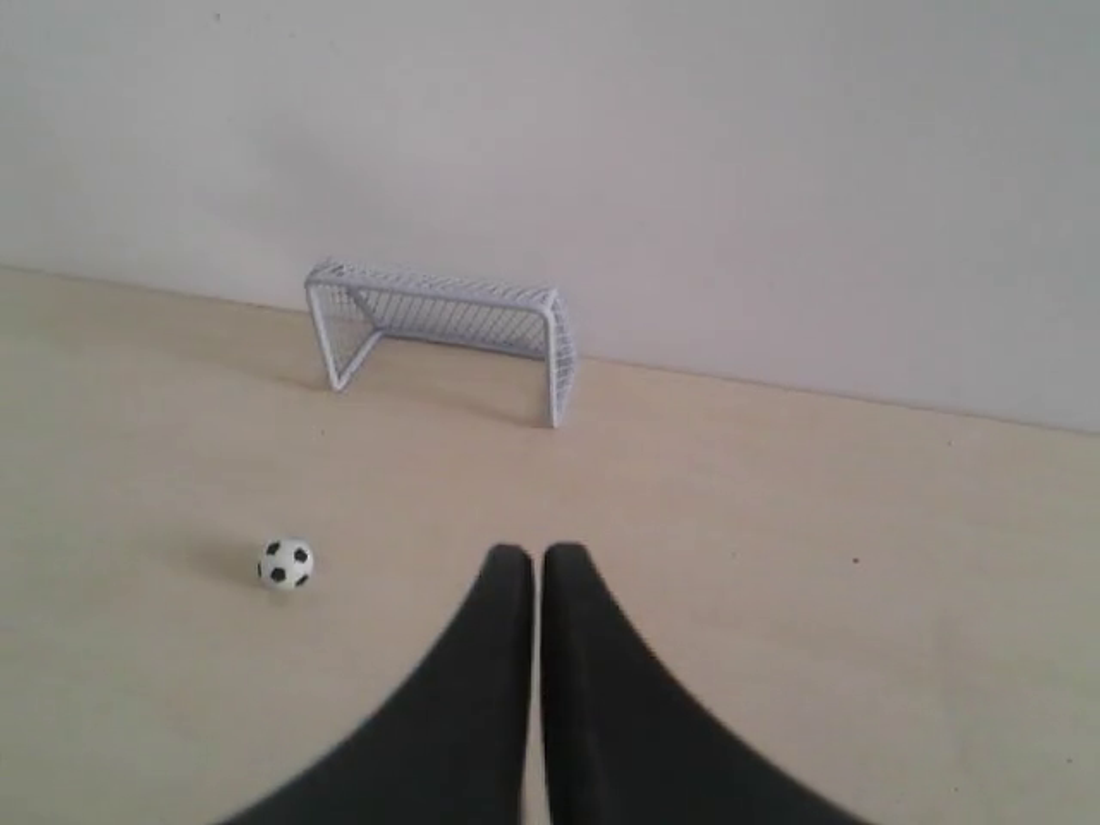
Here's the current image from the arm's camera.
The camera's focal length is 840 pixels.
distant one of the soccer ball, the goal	The goal.
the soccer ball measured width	3.5 centimetres.
